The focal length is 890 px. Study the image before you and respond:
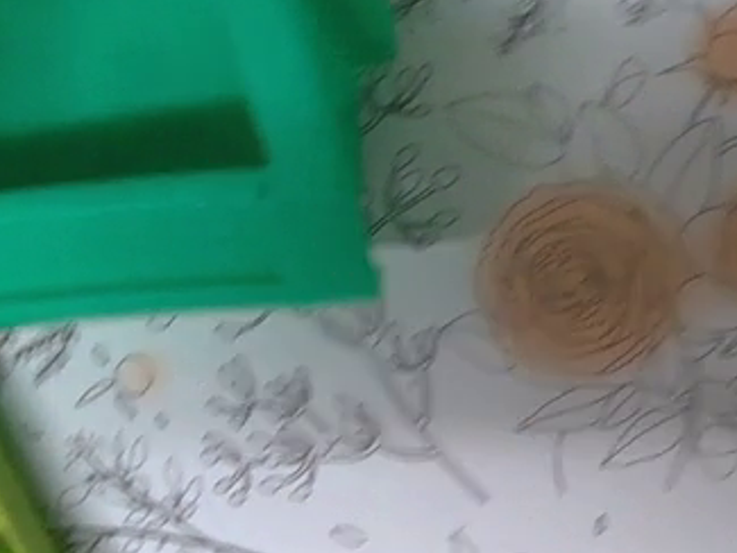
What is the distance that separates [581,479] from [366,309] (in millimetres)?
55

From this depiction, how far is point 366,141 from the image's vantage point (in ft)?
0.614

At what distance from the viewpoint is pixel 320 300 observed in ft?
0.507

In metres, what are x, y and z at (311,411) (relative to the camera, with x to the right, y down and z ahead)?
(-0.011, 0.028, 0.183)

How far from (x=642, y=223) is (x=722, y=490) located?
5.3 cm

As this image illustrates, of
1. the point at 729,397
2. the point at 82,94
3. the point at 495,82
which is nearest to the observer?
the point at 729,397

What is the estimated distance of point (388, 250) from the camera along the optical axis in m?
0.183

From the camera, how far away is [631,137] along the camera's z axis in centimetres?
17.1

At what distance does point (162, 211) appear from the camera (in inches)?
5.87

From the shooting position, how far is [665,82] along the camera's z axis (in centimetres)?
17.1

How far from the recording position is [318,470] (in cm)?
18.1

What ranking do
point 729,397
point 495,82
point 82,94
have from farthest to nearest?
point 82,94, point 495,82, point 729,397

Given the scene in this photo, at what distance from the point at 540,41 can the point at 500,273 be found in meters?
0.048

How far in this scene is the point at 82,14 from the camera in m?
0.207

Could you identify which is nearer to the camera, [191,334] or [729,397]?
[729,397]

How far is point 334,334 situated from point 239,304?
0.101ft

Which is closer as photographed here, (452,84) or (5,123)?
(452,84)

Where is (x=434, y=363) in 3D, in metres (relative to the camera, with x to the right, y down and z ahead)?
(0.013, 0.018, 0.177)

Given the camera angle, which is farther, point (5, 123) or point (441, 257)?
point (5, 123)

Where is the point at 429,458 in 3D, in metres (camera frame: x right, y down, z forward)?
(0.012, 0.036, 0.175)

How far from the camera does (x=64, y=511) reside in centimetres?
19.6

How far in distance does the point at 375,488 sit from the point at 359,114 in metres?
0.077
